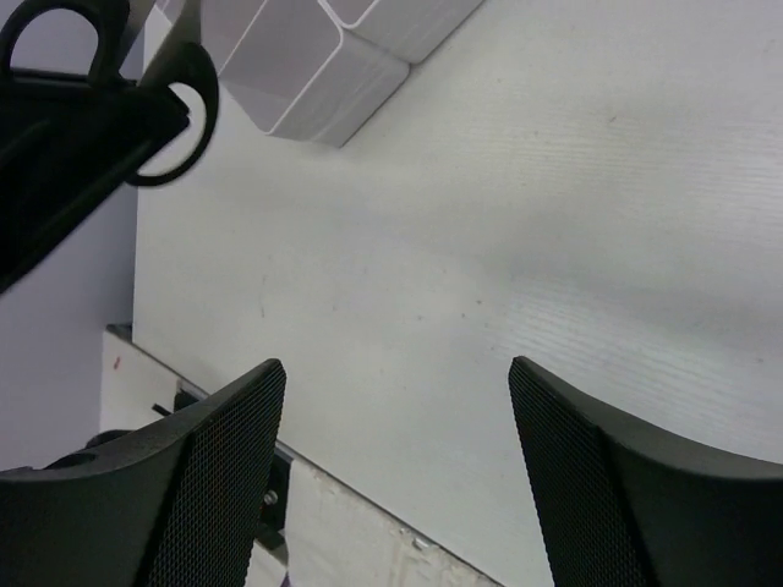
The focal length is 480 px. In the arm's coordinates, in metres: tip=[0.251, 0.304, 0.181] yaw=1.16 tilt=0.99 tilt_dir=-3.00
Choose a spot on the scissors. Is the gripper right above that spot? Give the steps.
Scissors: at (184, 61)
Going straight down, the gripper lands at: (580, 312)
Offset right in the image: about -0.054 m
Offset up in the image: about 0.092 m
Image right, in the arm's axes = (cos(yaw), sin(yaw)) = (cos(1.16), sin(1.16)) = (0.399, 0.917)
Image up, in the arm's axes = (-sin(yaw), cos(yaw)) = (-0.917, 0.399)
Move = offset right * image right + offset up * image up = -0.054 * (0.399, 0.917) + 0.092 * (-0.917, 0.399) = (-0.106, -0.013) m
Goal = tip + move = (0.251, 0.304) + (-0.106, -0.013) = (0.145, 0.291) m
Length of the move = sqrt((-0.106)^2 + (-0.013)^2) = 0.107 m
Lined up (within 0.02 m)? 0.107 >= 0.02, so no
